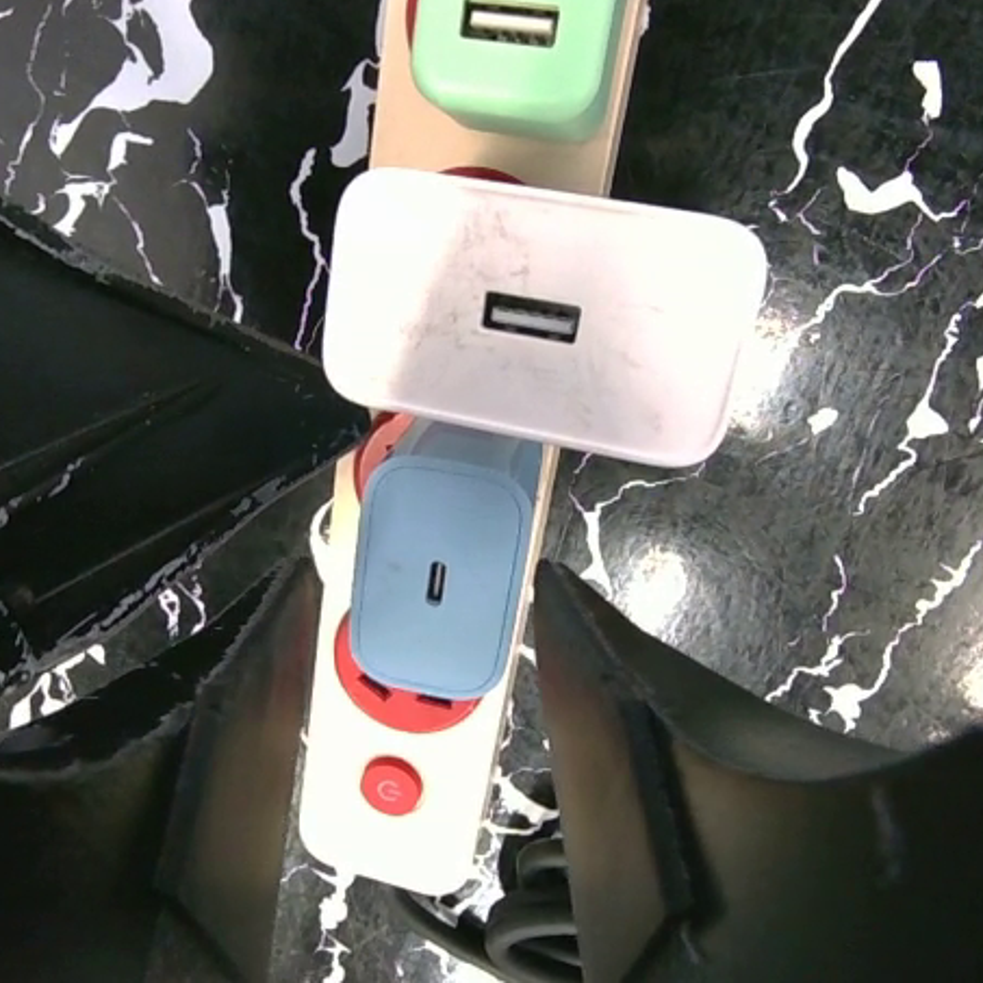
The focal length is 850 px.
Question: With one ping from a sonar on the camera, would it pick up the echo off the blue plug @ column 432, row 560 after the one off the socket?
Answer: no

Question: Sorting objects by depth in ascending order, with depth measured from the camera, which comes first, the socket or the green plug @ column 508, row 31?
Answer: the green plug

